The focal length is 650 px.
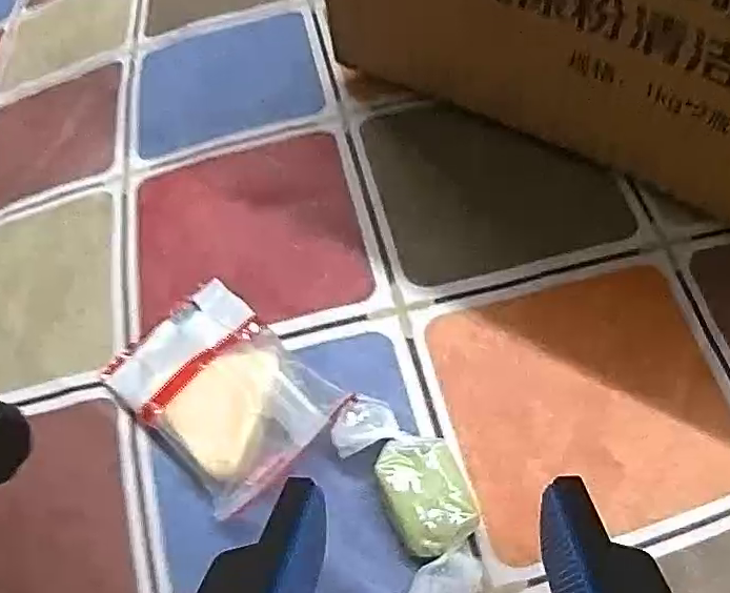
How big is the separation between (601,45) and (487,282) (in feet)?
0.225

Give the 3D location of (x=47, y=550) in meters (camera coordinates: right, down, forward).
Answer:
(-0.085, 0.065, 0.147)

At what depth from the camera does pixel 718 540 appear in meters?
0.126

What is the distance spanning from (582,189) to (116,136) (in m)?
0.162

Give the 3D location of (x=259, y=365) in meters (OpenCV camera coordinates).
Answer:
(-0.026, 0.017, 0.157)

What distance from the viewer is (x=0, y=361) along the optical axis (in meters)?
0.179

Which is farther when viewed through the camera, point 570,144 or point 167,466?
point 570,144

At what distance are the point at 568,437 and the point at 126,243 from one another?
141 mm

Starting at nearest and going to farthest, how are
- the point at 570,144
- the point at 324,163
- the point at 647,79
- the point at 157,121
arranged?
1. the point at 647,79
2. the point at 570,144
3. the point at 324,163
4. the point at 157,121

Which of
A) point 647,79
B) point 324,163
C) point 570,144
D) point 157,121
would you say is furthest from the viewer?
point 157,121

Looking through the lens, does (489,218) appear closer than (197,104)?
Yes

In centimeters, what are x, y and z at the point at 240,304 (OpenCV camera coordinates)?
(-3.4, 0.2, 17.4)

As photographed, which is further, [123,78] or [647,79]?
[123,78]

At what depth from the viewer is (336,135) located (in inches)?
8.03

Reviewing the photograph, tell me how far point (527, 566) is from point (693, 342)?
0.072 m

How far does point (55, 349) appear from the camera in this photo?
17.8 centimetres

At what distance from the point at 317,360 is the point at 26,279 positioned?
0.347ft

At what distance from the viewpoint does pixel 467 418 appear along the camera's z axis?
0.152 m

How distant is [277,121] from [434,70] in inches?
2.24

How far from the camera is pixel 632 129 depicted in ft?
0.518

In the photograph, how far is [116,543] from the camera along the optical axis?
0.146 meters

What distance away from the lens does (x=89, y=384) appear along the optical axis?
17.0 centimetres

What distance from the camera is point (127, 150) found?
0.706 ft
